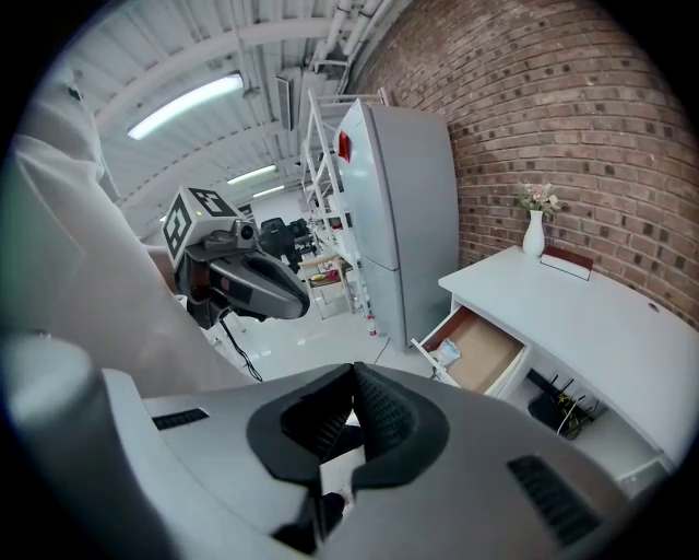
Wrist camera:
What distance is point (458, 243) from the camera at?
1035 millimeters.
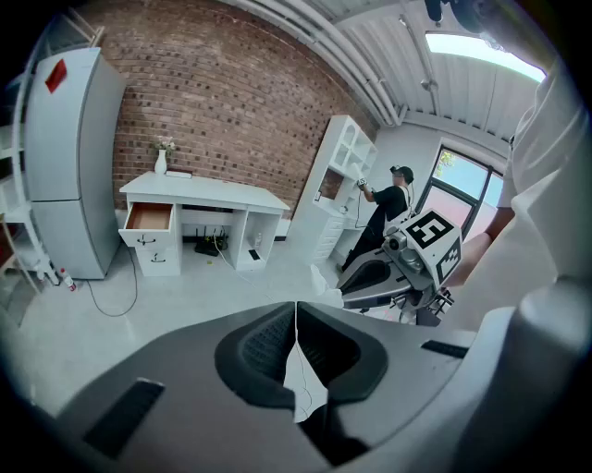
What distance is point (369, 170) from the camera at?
2165 millimeters.
